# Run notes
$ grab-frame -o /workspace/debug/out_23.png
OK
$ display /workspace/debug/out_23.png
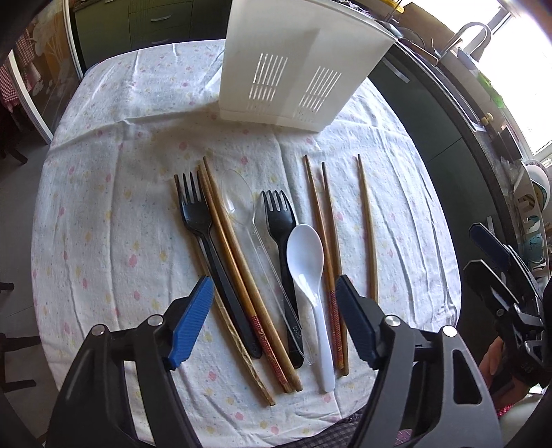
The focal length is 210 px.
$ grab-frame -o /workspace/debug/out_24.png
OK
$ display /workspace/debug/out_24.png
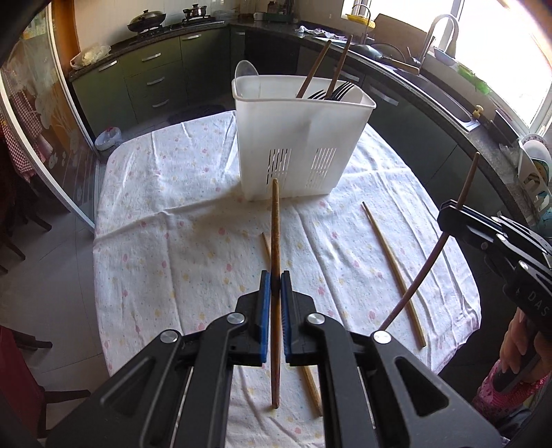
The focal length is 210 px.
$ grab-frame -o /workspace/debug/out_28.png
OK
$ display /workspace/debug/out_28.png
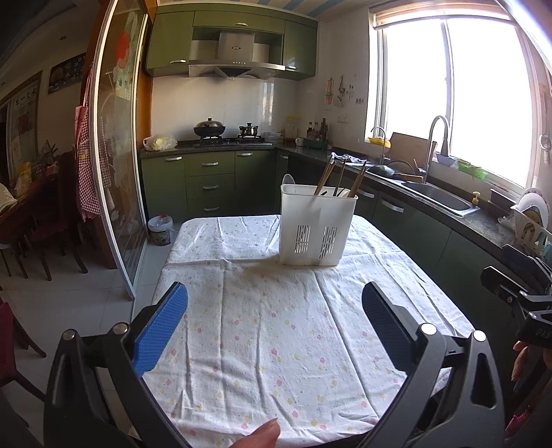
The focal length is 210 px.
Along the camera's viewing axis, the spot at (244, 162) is 75.0 inches out.
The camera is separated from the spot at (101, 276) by 48.2 inches.
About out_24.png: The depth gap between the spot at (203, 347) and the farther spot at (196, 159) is 10.5 inches.
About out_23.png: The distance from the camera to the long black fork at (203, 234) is 6.6 inches.
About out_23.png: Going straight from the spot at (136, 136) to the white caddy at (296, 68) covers 7.1 inches.
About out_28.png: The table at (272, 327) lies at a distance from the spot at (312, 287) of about 4.6 inches.
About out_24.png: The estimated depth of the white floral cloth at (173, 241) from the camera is 10.0 inches.
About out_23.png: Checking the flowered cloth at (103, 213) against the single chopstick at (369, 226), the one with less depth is the flowered cloth.
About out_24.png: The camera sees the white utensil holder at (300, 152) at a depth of 8.7 inches.
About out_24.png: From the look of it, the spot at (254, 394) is 6.8 inches from the camera.
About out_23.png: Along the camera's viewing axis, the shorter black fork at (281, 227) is 7.3 inches out.
